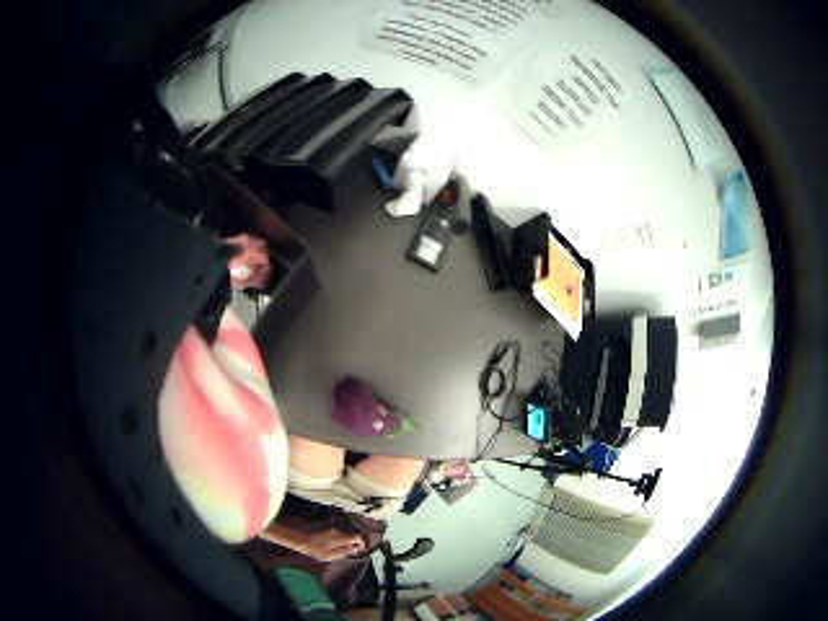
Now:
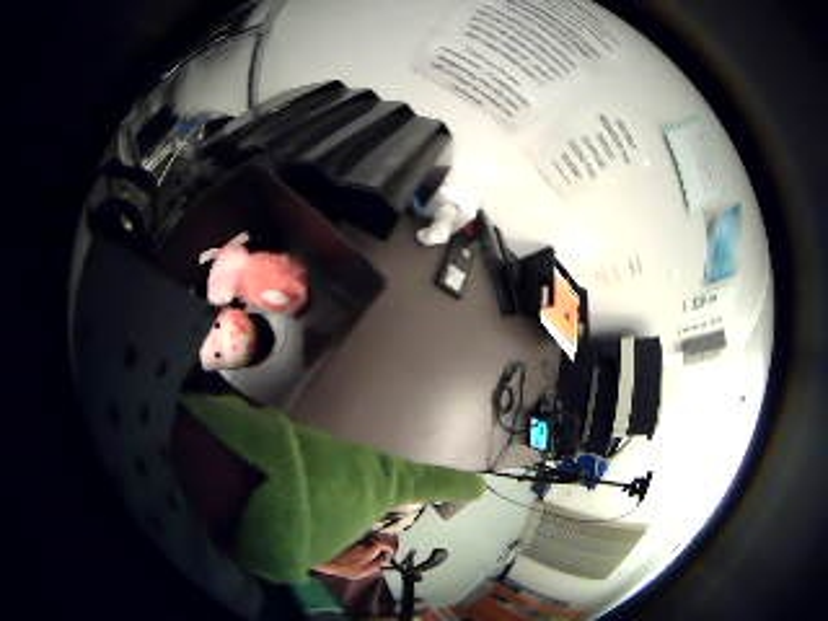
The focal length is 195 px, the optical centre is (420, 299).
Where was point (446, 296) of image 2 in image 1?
[422, 270]
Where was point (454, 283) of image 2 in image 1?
[427, 256]
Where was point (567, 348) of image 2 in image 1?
[570, 326]
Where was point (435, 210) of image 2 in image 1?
[404, 179]
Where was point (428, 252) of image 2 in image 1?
[401, 224]
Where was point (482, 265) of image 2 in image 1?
[463, 235]
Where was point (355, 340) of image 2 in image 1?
[319, 320]
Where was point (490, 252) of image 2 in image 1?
[472, 220]
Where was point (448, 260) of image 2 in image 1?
[421, 231]
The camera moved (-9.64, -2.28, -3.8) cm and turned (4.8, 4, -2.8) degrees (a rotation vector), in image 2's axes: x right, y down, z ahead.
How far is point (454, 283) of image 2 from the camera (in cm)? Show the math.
Same point in image 1: (427, 256)
Lens distortion: small
Without the rotation = (427, 256) rotated by (-4.8, -4, 2.8) degrees = (415, 273)
Shift in x = 415 - 454 = -39 px
Pixels from centre = 415 - 420 = -5 px
Depth = (focal length * move right - pixels from centre * move ahead) / shift = (195 * (-9.64) - (-5) * (-3.8)) / (-39) = (-1879.8 - 19) / (-39) = -1898.8 / (-39) = 48.7 cm
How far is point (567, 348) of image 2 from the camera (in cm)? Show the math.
Same point in image 1: (570, 326)
Lens distortion: too large to triangulate
Depth: about 57.0 cm
